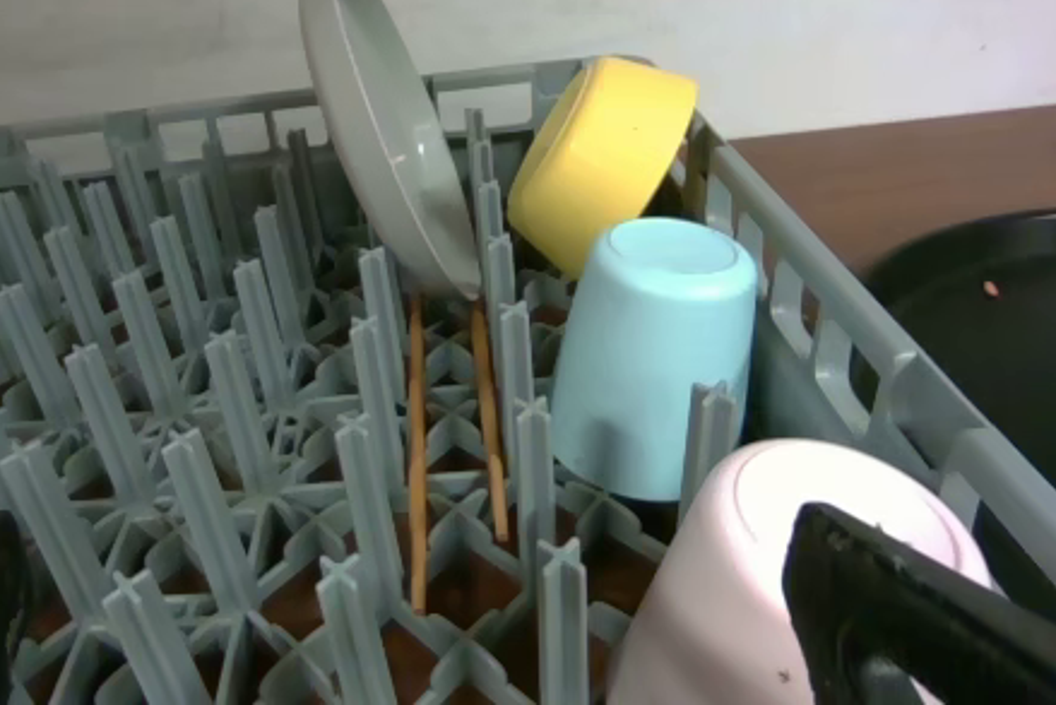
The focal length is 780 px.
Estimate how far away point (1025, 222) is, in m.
0.419
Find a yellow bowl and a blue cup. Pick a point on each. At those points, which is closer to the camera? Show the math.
Yellow bowl: pixel (607, 164), depth ≈ 35.5 cm
Blue cup: pixel (665, 381), depth ≈ 26.1 cm
Compare the depths: 26.1 < 35.5
Closer: blue cup
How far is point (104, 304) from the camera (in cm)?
47.6
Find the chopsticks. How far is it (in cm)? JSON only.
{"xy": [417, 439], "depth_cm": 32.2}
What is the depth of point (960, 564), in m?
0.156
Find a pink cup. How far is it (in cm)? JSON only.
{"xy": [715, 583], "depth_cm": 16.2}
